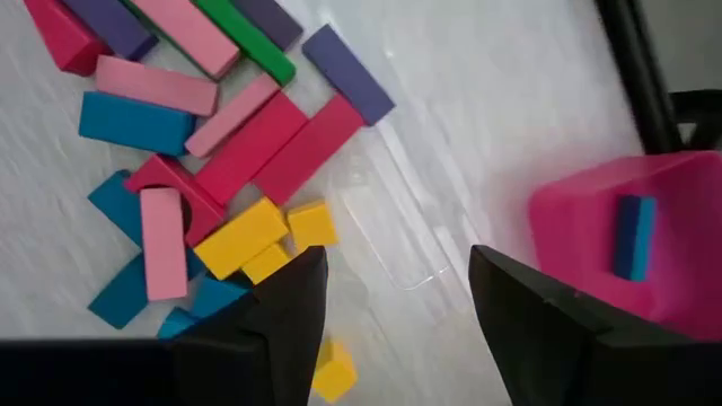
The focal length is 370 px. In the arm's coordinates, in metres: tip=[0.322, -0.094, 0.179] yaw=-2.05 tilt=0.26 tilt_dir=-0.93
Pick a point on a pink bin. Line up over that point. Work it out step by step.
Pink bin: pixel (587, 227)
Spot straight below the gripper: (346, 198)
Offset right in the picture ≈ 0.224 m
Offset up in the picture ≈ -0.029 m
Picture right, in the arm's axes = (cos(yaw), sin(yaw)) = (cos(-2.05), sin(-2.05)) = (-0.461, -0.887)
Picture up, in the arm's axes = (-sin(yaw), cos(yaw)) = (0.887, -0.461)
Move = offset right × picture right + offset up × picture up = 0.224 × (-0.461, -0.887) + (-0.029) × (0.887, -0.461) = (-0.129, -0.185) m
Goal = tip + move = (0.322, -0.094) + (-0.129, -0.185) = (0.193, -0.279) m
Distance to move = √((-0.129)² + (-0.185)²) = 0.226 m
Lined up before moving (within 0.02 m)? 0.226 ≥ 0.02, so no
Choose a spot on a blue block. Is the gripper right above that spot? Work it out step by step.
Blue block: pixel (634, 236)
Spot straight below the gripper: (346, 198)
Offset right in the picture ≈ 0.248 m
Offset up in the picture ≈ -0.032 m
Picture right, in the arm's axes = (cos(yaw), sin(yaw)) = (cos(-2.05), sin(-2.05)) = (-0.461, -0.887)
Picture up, in the arm's axes = (-sin(yaw), cos(yaw)) = (0.887, -0.461)
Move = offset right × picture right + offset up × picture up = 0.248 × (-0.461, -0.887) + (-0.032) × (0.887, -0.461) = (-0.143, -0.205) m
Goal = tip + move = (0.322, -0.094) + (-0.143, -0.205) = (0.179, -0.299) m
Distance to move = √((-0.143)² + (-0.205)²) = 0.250 m
Lined up (within 0.02 m)? 0.250 ≥ 0.02, so no
